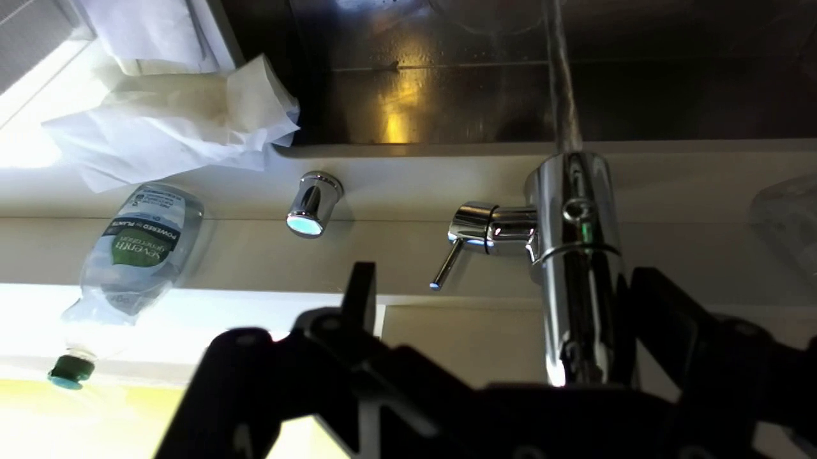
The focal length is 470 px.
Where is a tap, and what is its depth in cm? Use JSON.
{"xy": [492, 231], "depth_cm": 43.4}
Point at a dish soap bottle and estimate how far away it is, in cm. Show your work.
Position in the image: (140, 252)
Edges: (52, 381), (184, 192)
Size in pixels = √((184 − 52)² + (381 − 192)²) = 231 px
Physical size ≈ 22.4 cm
Depth = focal length × physical size ÷ size in pixels = 470 × 22.4 ÷ 231 = 45.6 cm
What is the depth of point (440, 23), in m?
0.538
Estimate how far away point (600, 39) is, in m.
0.532
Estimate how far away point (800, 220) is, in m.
0.434
